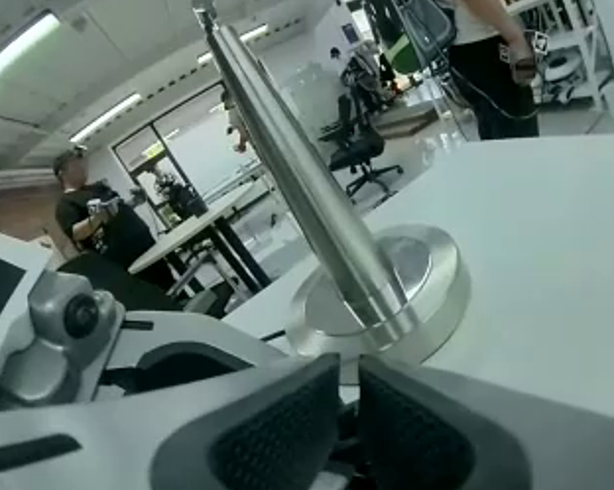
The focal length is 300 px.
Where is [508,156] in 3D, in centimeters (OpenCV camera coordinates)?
(23.5, -10.1, 28.9)

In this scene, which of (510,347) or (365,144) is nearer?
(510,347)

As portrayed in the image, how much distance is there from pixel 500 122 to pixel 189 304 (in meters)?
1.462

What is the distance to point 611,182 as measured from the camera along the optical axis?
160 millimetres

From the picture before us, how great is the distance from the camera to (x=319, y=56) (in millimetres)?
4099

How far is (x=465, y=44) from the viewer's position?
2.540 ft

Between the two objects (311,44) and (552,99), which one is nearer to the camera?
(552,99)

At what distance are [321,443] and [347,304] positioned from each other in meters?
0.125

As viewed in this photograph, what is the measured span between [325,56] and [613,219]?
16.090ft

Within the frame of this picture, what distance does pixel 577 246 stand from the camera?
14.8cm

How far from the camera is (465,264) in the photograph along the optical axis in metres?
0.196

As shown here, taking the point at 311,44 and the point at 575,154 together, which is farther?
the point at 311,44

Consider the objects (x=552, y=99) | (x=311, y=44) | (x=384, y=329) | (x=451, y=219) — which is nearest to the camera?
(x=384, y=329)

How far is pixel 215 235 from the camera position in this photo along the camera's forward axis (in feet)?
6.183

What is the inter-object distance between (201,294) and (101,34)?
291.8 centimetres

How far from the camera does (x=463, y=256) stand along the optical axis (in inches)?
8.45

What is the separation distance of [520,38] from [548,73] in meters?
1.848

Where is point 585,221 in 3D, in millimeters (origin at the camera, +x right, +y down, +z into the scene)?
(195, -12, 156)

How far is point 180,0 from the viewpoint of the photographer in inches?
96.87

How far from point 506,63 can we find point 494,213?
916 mm

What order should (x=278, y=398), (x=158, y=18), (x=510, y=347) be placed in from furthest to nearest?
(x=158, y=18), (x=510, y=347), (x=278, y=398)

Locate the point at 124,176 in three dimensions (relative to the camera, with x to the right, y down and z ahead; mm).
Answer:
(-3110, -1095, 4636)

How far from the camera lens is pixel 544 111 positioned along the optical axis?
1930 millimetres
